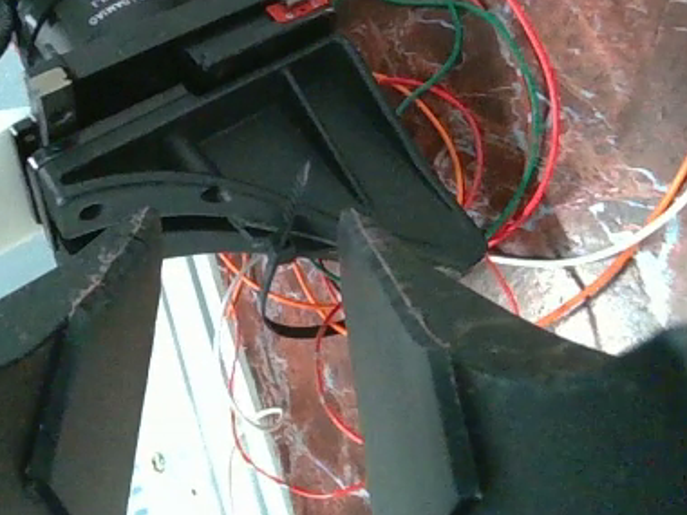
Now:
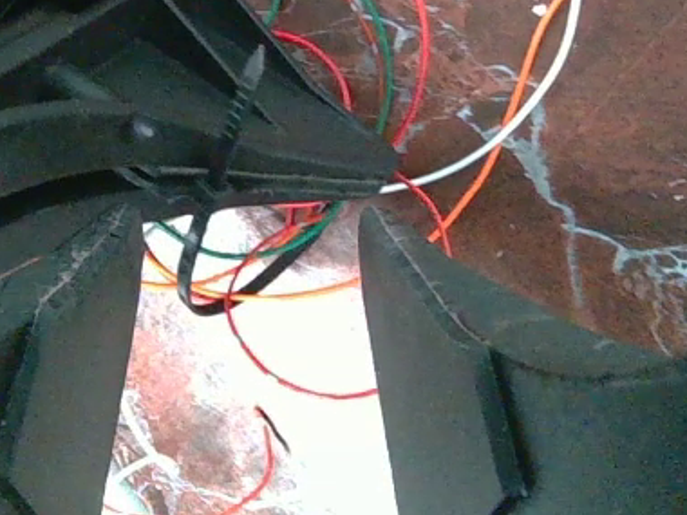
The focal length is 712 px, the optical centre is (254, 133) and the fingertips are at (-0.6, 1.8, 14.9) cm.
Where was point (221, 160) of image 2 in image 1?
[286, 224]
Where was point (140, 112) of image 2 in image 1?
[220, 185]
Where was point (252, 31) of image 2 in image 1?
[373, 106]
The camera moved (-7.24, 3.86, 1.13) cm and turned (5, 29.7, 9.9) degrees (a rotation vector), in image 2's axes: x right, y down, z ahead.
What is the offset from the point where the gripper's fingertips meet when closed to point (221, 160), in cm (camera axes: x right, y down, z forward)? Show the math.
Match in image 1: (286, 224)
Lens distortion: small
Without the rotation = (286, 224) rotated by (-5, -29.7, -9.9) degrees = (-87, 331)
Parallax in x = -87 − 221 = -308 px
Pixels from centre = -87 − 254 = -341 px
Depth = (focal length × move right − pixels from centre × move ahead) / parallax = (712 × (-7.24) − (-341) × 1.13) / (-308) = (-5154.88 − (-385.33)) / (-308) = -4769.55 / (-308) = 15.5 cm
Right of the camera = (x − centre x) × depth / focal length = (221 − 254) × 15.5 / 712 = -0.7 cm
Down from the camera = (y − centre y) × depth / focal length = (160 − 133) × 15.5 / 712 = 0.6 cm
Offset = (right, down, depth) − fingertips = (-0.7, 0.6, 15.5) − (-0.6, 1.8, 14.9) = (-0.1, -1.2, 0.6) cm
Between the fingers? maybe
